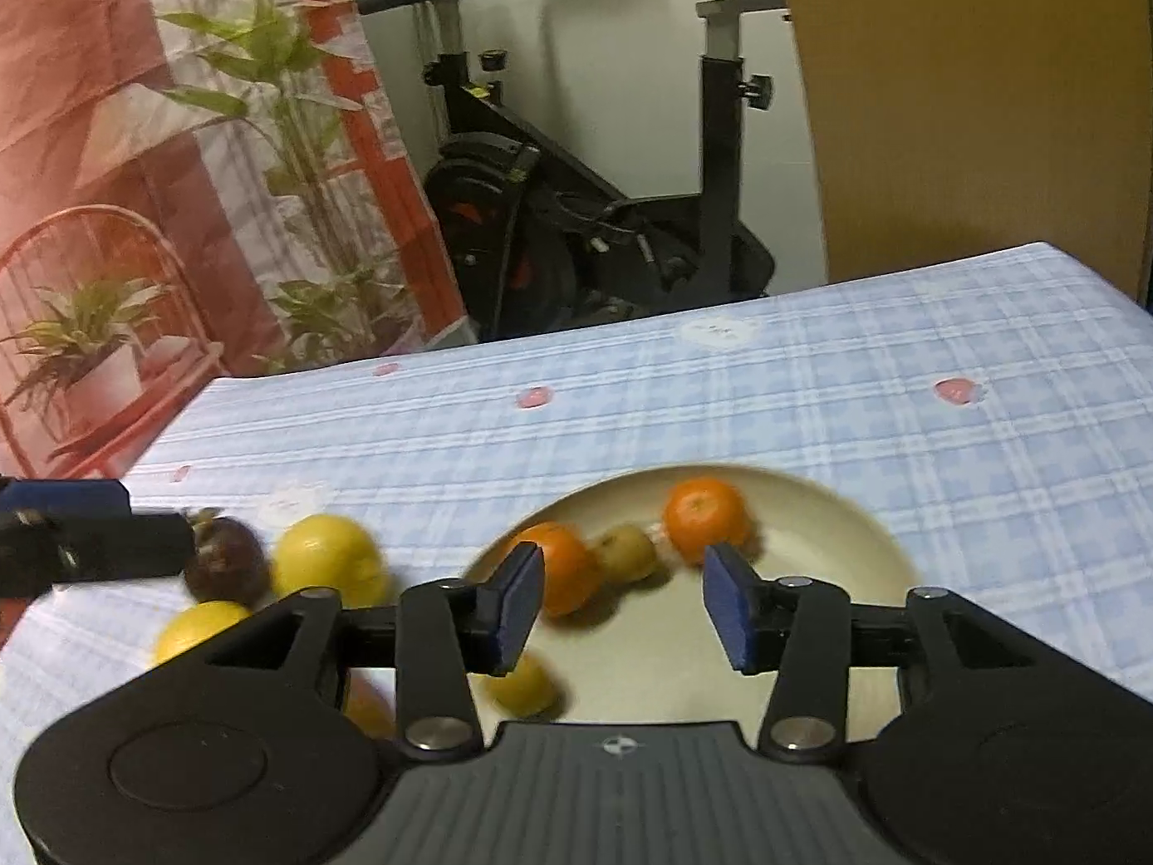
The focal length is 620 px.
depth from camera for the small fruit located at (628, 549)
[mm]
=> 249 millimetres
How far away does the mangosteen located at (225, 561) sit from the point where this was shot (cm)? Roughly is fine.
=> 28 centimetres
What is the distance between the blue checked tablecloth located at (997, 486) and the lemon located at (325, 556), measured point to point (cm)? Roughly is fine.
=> 31 centimetres
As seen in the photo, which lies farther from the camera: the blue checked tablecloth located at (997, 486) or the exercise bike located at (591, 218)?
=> the exercise bike
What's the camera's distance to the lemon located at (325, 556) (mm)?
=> 256 millimetres
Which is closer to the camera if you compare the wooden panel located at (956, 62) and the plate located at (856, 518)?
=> the plate
